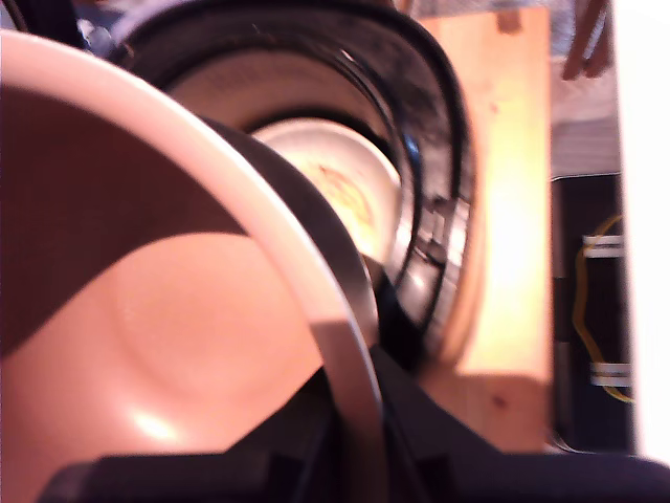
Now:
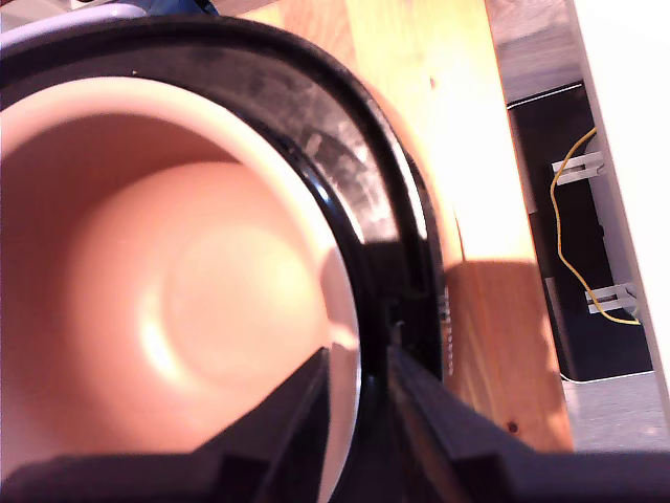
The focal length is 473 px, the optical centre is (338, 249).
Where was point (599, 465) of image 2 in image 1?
on the gripper
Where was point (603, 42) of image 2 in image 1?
[629, 99]
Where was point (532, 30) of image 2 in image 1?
[590, 117]
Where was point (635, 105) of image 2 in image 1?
[646, 151]
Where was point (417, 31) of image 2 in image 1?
[487, 68]
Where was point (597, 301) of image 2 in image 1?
[601, 374]
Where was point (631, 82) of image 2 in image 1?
[645, 133]
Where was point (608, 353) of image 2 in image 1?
[603, 428]
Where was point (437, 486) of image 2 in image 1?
on the gripper
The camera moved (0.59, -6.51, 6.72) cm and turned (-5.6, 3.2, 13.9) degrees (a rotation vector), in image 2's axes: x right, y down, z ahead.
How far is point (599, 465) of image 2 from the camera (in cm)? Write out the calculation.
Match in image 1: it moves with the camera, so can't triangulate
Estimated depth ~ 5.5 cm
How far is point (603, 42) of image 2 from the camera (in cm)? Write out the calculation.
Match in image 1: (629, 99)
Lens distortion: small
Corrected for the turn = (629, 99) rotated by (5.6, -3.2, -13.9) degrees = (555, -12)
Shift in y = -12 - 42 = -54 px
Pixels from centre = -12 - 249 = -261 px
Depth = (focal length * move down - pixels from centre * move ahead) / shift = (473 * (-6.51) - (-261) * 6.72) / (-54) = (-3079.23 - (-1753.92)) / (-54) = -1325.31 / (-54) = 24.5 cm
